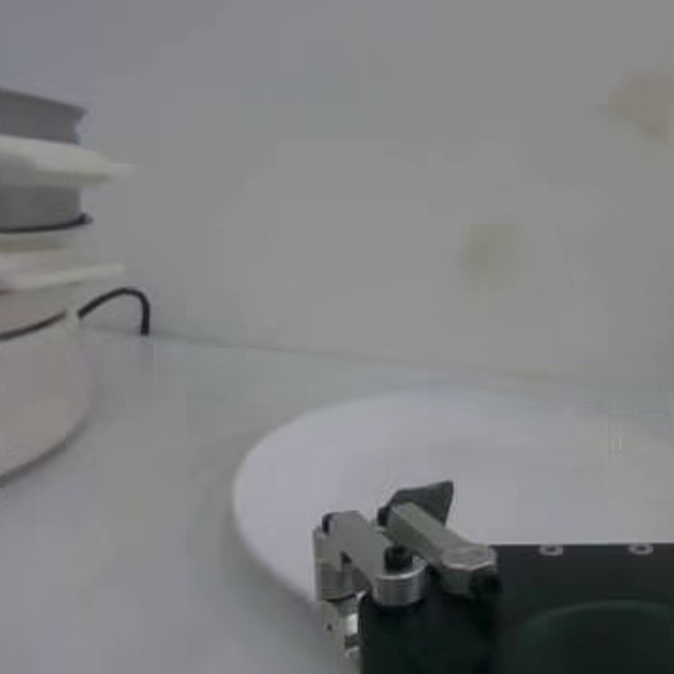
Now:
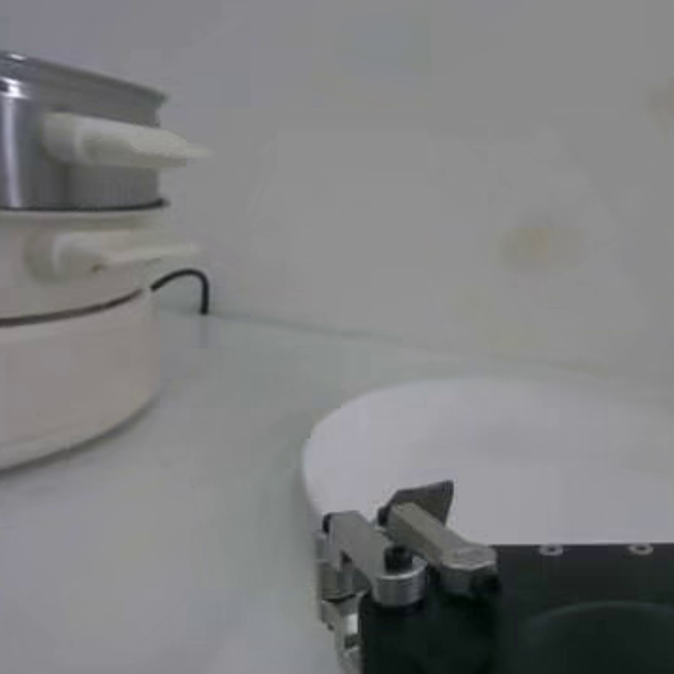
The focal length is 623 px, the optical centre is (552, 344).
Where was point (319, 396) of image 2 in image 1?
[263, 417]
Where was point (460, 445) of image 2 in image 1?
[407, 463]
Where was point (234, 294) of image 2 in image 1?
[170, 314]
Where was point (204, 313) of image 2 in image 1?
[143, 334]
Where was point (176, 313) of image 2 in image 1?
[110, 335]
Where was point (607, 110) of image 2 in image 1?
[556, 118]
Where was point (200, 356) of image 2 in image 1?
[139, 379]
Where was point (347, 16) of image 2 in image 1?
[287, 26]
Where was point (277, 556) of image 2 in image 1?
[205, 590]
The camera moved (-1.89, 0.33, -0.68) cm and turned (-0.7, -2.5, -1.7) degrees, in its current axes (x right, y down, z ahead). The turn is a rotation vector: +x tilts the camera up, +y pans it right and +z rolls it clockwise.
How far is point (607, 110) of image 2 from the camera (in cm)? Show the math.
Same point in image 1: (556, 118)
Lens distortion: small
With the camera's turn undone = (556, 118) rotated by (0.7, 2.5, 1.7) degrees = (590, 110)
Disparity in x = 590 - 607 = -17 px
Pixels from centre = 590 - 552 = 38 px
Depth = (focal length × move right - pixels from centre × move ahead) / disparity = (623 × (-1.89) - 38 × (-0.68)) / (-17) = (-1177.47 - (-25.84)) / (-17) = -1151.63 / (-17) = 67.7 cm
